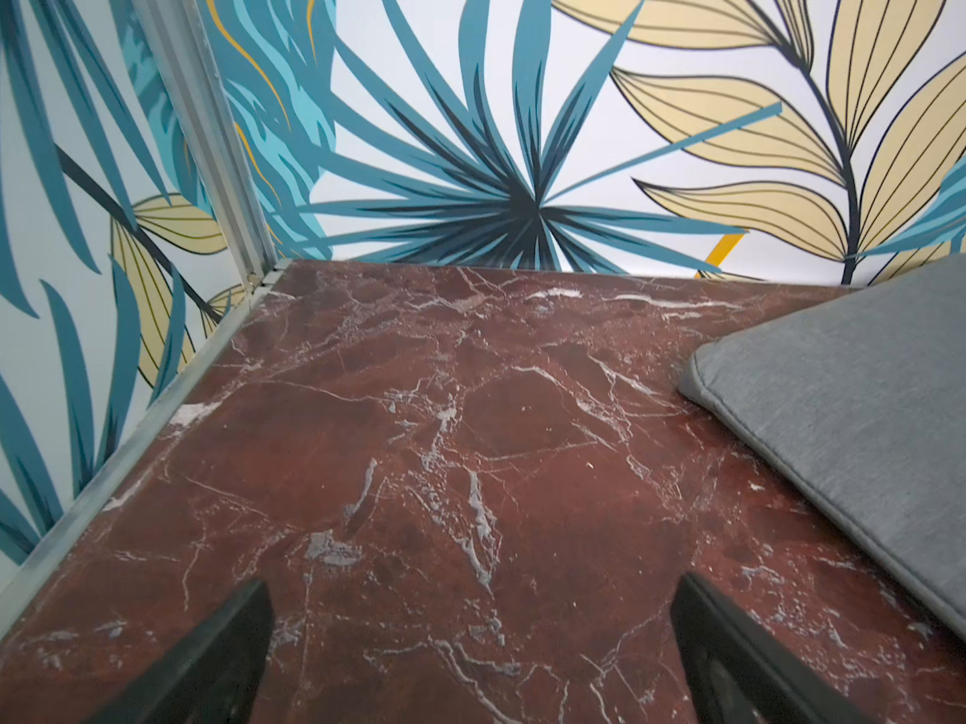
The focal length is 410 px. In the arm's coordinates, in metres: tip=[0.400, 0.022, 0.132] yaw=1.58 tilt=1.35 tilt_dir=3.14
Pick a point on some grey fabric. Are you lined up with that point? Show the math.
Grey fabric: at (889, 393)
Spot straight below the gripper: (459, 720)
Gap right in the picture ≈ 0.270 m
Gap up in the picture ≈ 0.145 m
Picture right, in the arm's axes = (cos(yaw), sin(yaw)) = (cos(1.58), sin(1.58)) = (-0.009, 1.000)
Picture up, in the arm's axes = (-sin(yaw), cos(yaw)) = (-1.000, -0.009)
Move = gap right × picture right + gap up × picture up = 0.270 × (-0.009, 1.000) + 0.145 × (-1.000, -0.009) = (-0.147, 0.269) m
New position = tip + move = (0.400, 0.022) + (-0.147, 0.269) = (0.253, 0.291) m
Length of the move = √((-0.147)² + 0.269²) = 0.307 m
Lined up (within 0.02 m)? 0.307 ≥ 0.02, so no
